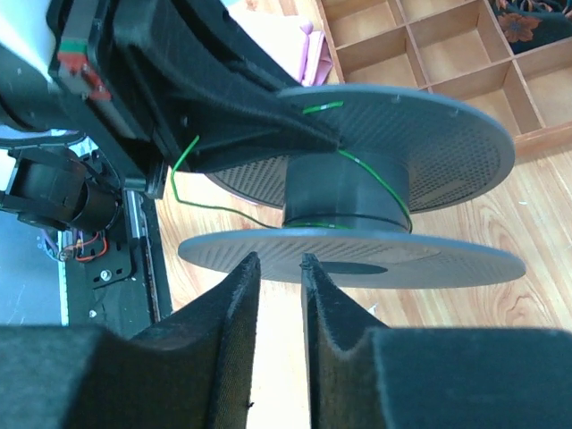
[INFO] farther item, point (64,128) vs point (382,166): point (382,166)
[INFO] point (19,303) z distance from camera: 21.3 inches
[INFO] which nearer point (502,86) vs point (102,143): point (102,143)
